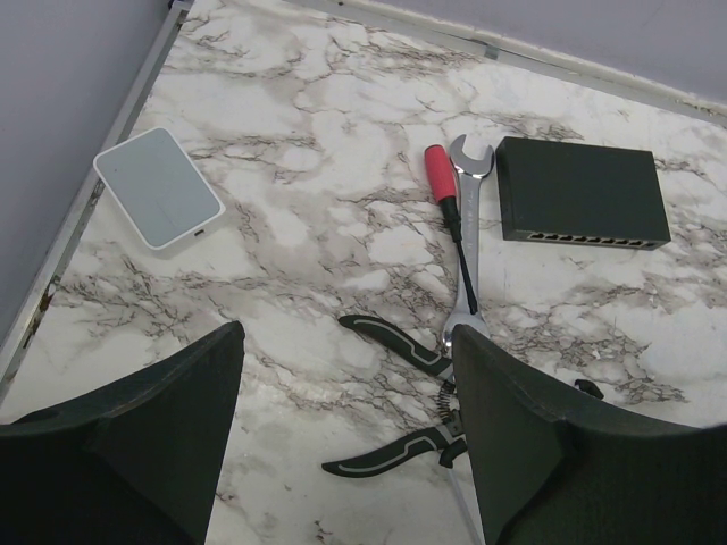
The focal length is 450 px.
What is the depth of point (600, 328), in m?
0.403
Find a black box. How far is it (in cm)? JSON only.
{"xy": [571, 193], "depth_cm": 41.8}
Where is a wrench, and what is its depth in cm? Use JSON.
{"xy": [473, 170], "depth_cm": 43.3}
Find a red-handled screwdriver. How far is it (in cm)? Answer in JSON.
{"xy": [440, 173], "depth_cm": 41.7}
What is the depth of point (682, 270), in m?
0.436
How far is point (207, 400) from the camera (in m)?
0.114
